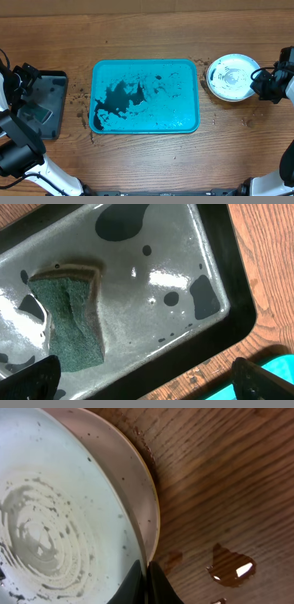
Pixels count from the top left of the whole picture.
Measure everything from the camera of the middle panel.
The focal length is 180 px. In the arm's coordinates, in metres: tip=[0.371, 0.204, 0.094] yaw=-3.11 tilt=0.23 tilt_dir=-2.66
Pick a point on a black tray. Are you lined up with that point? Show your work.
Black tray: at (151, 307)
Where the gripper would land: (126, 303)
Offset right in the image ≈ 0.026 m
Offset up in the image ≈ -0.006 m
Image right, in the arm's axes = (cos(yaw), sin(yaw)) = (cos(-3.11), sin(-3.11)) = (-1.000, -0.032)
Image up, in the arm's axes = (-sin(yaw), cos(yaw)) = (0.032, -1.000)
Move = offset right * image right + offset up * image up = 0.026 * (-1.000, -0.032) + (-0.006) * (0.032, -1.000) = (-0.026, 0.005) m
New position = tip + move = (0.371, 0.204) + (-0.026, 0.005) = (0.345, 0.209) m
Length of the move = sqrt((-0.026)^2 + 0.005^2) = 0.026 m
Lined up (within 0.02 m)? 0.026 >= 0.02, so no
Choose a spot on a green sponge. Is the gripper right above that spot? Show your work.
Green sponge: at (72, 323)
Where the gripper would land: (126, 303)
Offset right in the image ≈ -0.048 m
Offset up in the image ≈ -0.004 m
Image right, in the arm's axes = (cos(yaw), sin(yaw)) = (cos(-3.11), sin(-3.11)) = (-1.000, -0.032)
Image up, in the arm's axes = (-sin(yaw), cos(yaw)) = (0.032, -1.000)
Move = offset right * image right + offset up * image up = -0.048 * (-1.000, -0.032) + (-0.004) * (0.032, -1.000) = (0.048, 0.006) m
New position = tip + move = (0.371, 0.204) + (0.048, 0.006) = (0.419, 0.210) m
Length of the move = sqrt(0.048^2 + 0.006^2) = 0.048 m
Lined up (within 0.02 m)? 0.048 >= 0.02, so no
